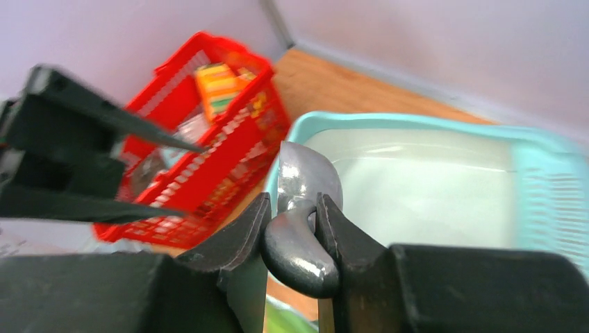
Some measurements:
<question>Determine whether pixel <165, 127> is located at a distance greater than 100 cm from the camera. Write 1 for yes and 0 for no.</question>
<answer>0</answer>
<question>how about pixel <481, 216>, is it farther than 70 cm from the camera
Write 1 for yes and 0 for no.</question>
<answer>0</answer>
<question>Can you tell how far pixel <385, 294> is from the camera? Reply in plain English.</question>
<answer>Around 4.2 cm.</answer>
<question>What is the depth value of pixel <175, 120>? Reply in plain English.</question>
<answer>Maybe 80.0 cm.</answer>
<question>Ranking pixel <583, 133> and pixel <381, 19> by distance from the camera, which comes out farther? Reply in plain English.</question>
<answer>That would be pixel <381, 19>.</answer>
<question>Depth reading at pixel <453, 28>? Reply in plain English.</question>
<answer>Roughly 52.7 cm from the viewpoint.</answer>
